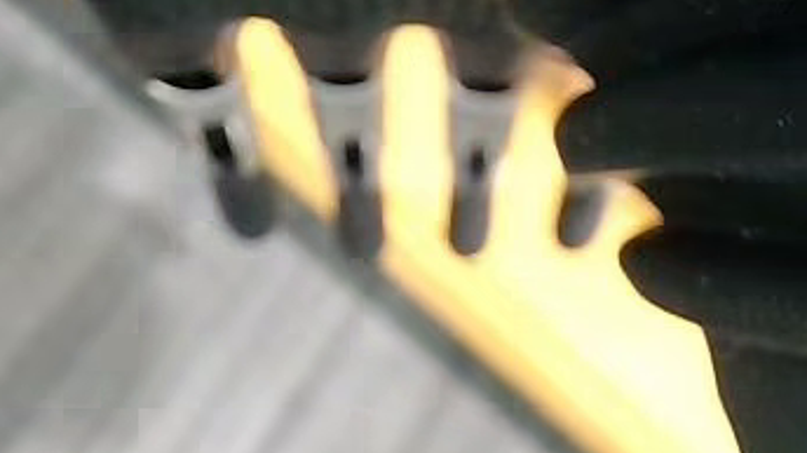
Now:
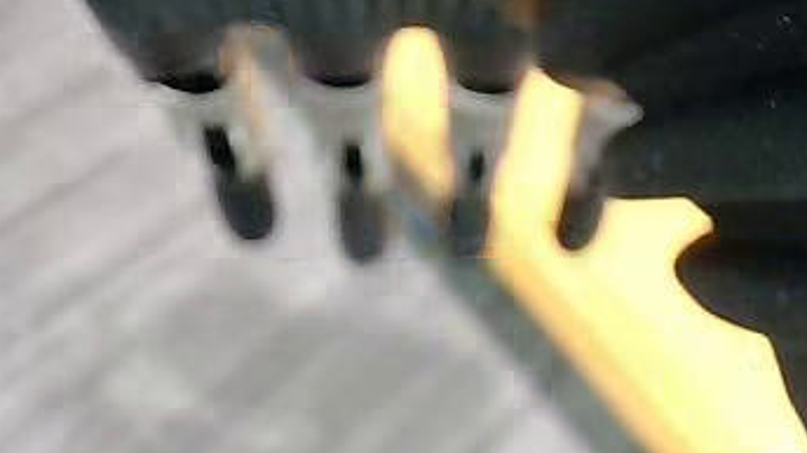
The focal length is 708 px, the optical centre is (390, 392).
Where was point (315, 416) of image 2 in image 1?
[151, 381]
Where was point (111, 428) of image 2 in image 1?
out of view
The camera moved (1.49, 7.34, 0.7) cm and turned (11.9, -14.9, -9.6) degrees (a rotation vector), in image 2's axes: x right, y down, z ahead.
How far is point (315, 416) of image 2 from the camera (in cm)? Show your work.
In image 1: (151, 381)
Lens distortion: small
Without the rotation = (151, 381) rotated by (-11.9, 14.9, 9.6) degrees = (334, 503)
Shift in y = 503 − 416 = 87 px
Pixels from centre = 503 − 392 = 111 px
Depth = (focal length × move down − pixels from centre × move ahead) / shift = (708 × 7.34 − 111 × 0.7) / 87 = (5196.72 − 77.7) / 87 = 5119.02 / 87 = 58.8 cm
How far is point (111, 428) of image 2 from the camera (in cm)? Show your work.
In image 1: out of view, so can't triangulate
Estimated depth ≈ 54.4 cm
